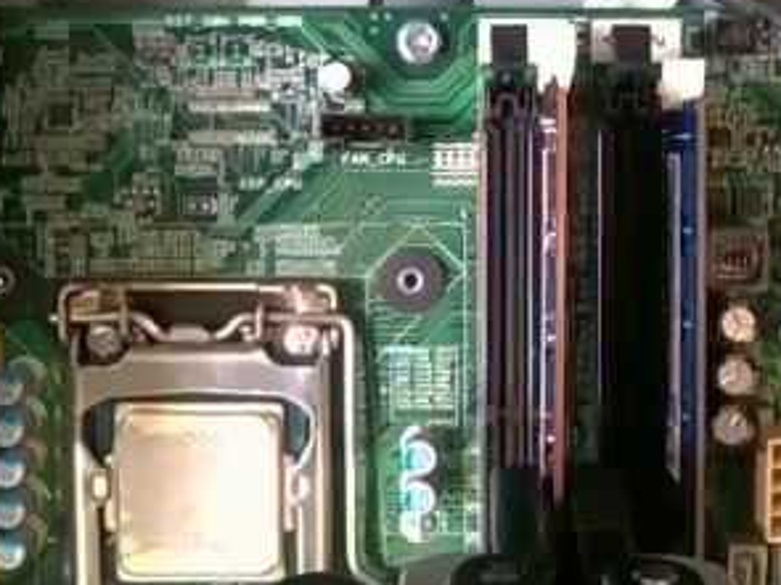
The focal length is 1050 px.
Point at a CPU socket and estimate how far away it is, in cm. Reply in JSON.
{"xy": [210, 385], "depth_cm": 18.7}
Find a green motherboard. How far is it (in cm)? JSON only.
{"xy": [51, 332], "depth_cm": 19.0}
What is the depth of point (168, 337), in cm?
18.8
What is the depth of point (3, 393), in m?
0.182
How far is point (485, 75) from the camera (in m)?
0.179
